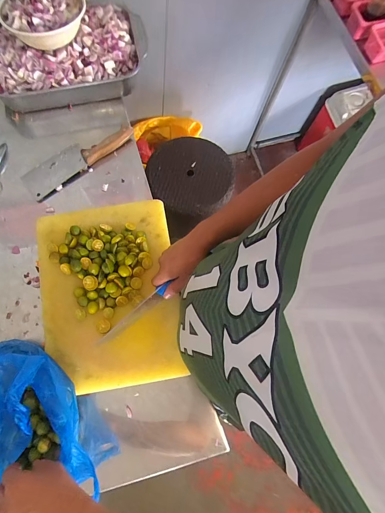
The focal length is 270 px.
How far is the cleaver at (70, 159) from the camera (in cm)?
69.2
